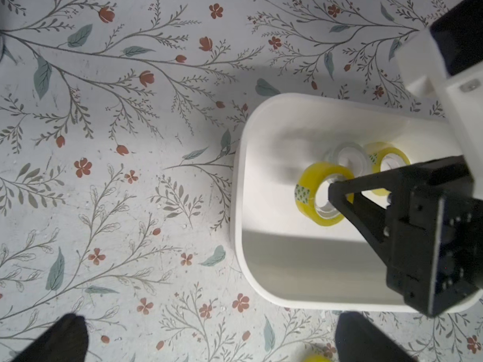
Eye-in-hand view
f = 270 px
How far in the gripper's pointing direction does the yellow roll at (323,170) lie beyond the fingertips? 14.1 centimetres
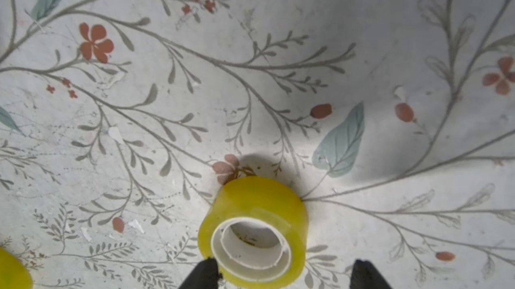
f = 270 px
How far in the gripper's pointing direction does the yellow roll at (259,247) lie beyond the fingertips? 3.8 centimetres
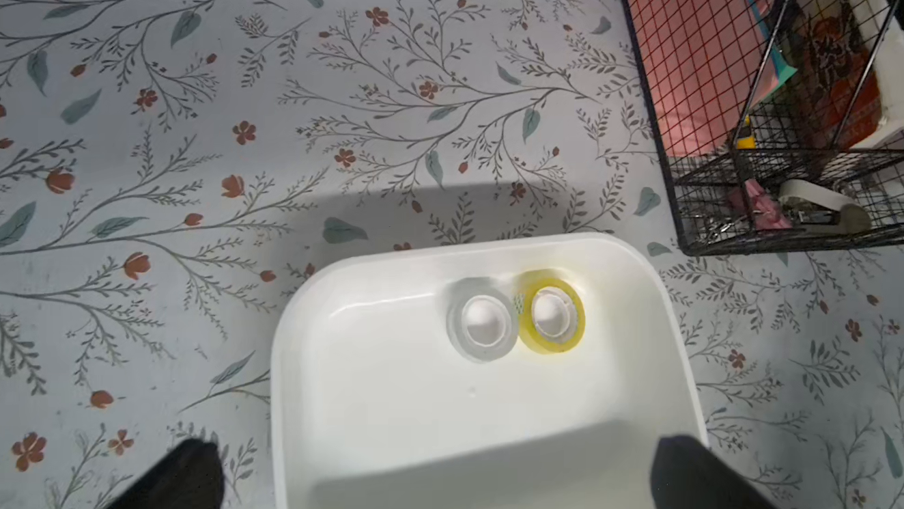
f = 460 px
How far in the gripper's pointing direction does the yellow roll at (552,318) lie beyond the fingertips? 19.8 centimetres
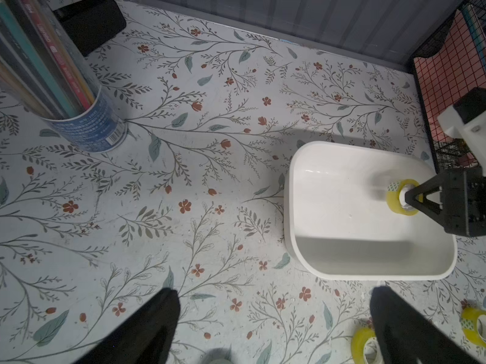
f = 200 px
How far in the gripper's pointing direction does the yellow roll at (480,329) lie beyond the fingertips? 12.6 centimetres
